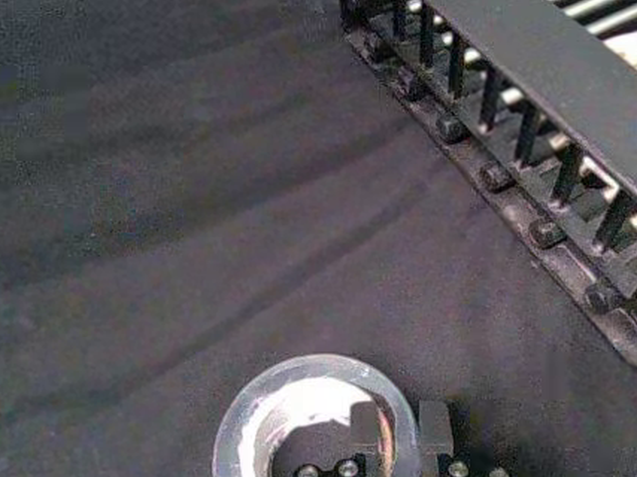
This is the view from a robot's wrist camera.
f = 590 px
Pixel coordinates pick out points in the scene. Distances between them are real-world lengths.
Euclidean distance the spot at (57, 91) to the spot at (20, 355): 0.147 meters
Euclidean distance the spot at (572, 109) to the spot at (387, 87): 0.147 meters
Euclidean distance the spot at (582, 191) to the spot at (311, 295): 0.113 meters
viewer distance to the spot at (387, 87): 0.283 meters
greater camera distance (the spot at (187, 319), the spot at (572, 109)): the spot at (187, 319)
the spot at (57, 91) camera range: 0.313 meters
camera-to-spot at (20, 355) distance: 0.228 meters
